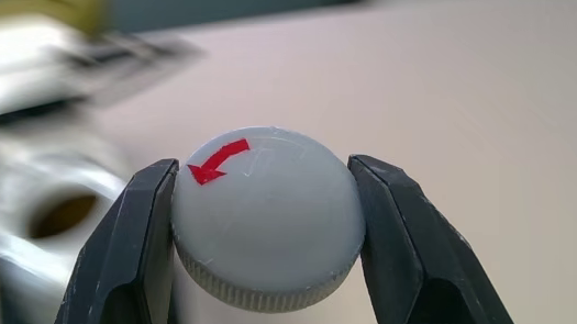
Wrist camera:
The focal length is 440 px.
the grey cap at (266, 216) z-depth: 4 inches
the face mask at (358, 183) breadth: face mask not visible
